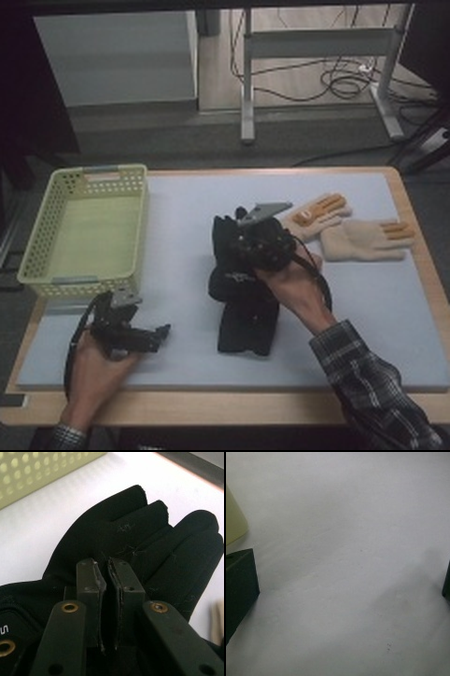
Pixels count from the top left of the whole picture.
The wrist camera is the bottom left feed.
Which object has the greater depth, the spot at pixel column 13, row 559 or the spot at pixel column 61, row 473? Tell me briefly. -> the spot at pixel column 61, row 473
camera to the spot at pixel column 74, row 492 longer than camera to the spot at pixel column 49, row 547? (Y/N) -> Y
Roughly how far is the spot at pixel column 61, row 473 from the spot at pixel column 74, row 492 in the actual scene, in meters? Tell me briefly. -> roughly 0.038 metres
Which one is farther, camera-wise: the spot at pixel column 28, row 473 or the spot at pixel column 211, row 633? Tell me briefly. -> Probably the spot at pixel column 28, row 473.
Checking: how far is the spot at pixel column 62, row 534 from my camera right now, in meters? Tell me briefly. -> That's 0.241 metres.
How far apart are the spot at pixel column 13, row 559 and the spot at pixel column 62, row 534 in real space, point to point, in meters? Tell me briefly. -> About 0.065 metres apart.
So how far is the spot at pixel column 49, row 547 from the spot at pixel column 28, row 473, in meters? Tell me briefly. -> ~0.102 metres
